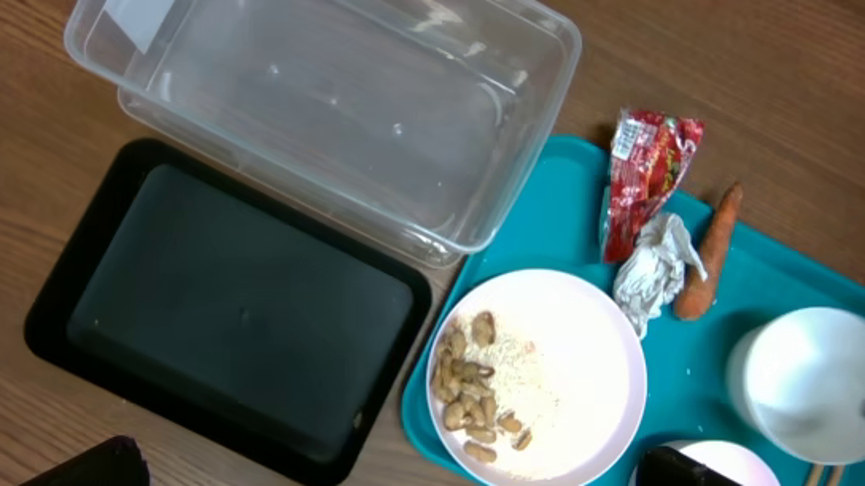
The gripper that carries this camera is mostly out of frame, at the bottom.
**Question:** How far do I shift left or right to line up with the black tray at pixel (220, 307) in m?
**Answer:** left by 0.14 m

**Question:** How far is the red snack wrapper laterally from where the fingertips are in m?
**Answer:** right by 0.22 m

**Question:** How much more forward travel do the fingers need to be level with the black tray in m?
**Answer:** ~0.31 m

**Question:** Would the gripper still be short of the red snack wrapper after advancing 0.2 m in the direction it points?
**Answer:** yes

